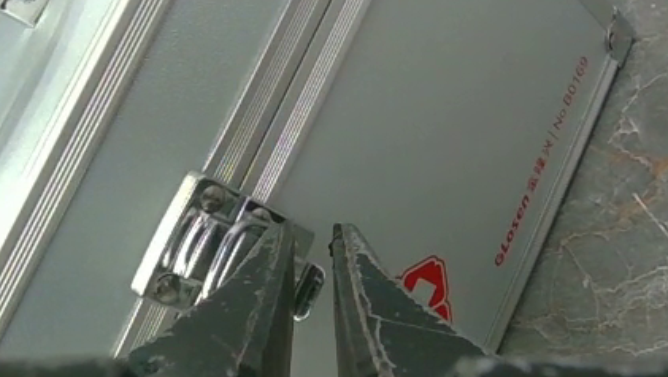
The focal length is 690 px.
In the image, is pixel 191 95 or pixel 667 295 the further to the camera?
pixel 667 295

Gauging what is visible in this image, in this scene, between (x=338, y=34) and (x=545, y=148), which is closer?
(x=338, y=34)

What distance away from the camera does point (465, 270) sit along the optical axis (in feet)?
0.670

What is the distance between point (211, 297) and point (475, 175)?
11.5cm

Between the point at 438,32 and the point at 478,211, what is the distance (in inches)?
2.18

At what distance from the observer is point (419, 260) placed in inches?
7.52

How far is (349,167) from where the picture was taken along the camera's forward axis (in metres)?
0.169

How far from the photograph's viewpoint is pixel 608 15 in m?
0.222

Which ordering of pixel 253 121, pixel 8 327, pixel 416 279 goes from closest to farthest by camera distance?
pixel 8 327 < pixel 253 121 < pixel 416 279

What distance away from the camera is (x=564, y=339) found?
21.5 cm

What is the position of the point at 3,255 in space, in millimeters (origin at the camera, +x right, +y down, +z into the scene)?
(-62, 13, 127)

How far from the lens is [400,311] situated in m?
0.095

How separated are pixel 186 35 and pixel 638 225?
0.151m

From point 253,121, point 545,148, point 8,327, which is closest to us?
point 8,327

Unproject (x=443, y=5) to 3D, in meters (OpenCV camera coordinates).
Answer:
(0.028, -0.048, 0.176)

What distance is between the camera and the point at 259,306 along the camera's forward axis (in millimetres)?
97

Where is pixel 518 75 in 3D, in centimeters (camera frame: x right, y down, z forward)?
(5.4, -3.3, 20.1)

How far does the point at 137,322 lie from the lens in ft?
0.463

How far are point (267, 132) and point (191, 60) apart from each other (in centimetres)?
2.4

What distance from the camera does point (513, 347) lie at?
22.7 cm

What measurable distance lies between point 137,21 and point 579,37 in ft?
0.468

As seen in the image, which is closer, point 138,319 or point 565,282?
point 138,319

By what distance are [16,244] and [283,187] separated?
0.057 metres
